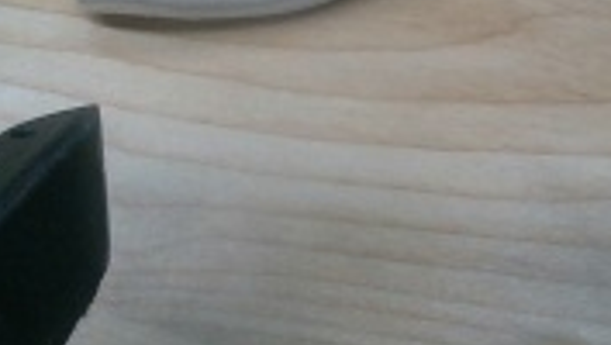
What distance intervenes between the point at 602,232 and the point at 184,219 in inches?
2.74

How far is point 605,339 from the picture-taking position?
115 mm

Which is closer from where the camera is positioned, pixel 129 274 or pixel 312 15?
pixel 129 274

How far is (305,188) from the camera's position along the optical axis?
0.13 meters

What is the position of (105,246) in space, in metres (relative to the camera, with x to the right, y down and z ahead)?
(-0.028, 0.010, 0.105)

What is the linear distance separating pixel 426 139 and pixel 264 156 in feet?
0.10

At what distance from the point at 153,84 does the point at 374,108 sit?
0.04 m

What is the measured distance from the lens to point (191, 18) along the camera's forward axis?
5.77 inches

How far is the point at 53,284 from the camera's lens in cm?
8.2

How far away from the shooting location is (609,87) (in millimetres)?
142

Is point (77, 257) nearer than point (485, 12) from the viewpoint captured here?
Yes

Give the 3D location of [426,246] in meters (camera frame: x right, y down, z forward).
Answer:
(0.020, 0.012, 0.124)

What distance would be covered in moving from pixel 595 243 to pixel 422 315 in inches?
1.26

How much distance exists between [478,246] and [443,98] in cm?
3.1

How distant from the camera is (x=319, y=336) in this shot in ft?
0.38

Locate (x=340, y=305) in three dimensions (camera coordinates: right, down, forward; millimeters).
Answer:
(5, 20, 118)

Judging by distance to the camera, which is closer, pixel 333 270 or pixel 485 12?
pixel 333 270

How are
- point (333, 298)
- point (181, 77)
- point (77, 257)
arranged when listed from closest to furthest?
point (77, 257) → point (333, 298) → point (181, 77)

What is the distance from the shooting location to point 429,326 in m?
0.12

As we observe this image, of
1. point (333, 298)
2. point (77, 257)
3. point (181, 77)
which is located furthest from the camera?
point (181, 77)

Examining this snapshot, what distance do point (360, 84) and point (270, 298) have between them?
46 mm

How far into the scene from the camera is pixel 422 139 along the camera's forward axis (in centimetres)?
13.5

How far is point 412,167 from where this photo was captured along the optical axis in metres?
0.13
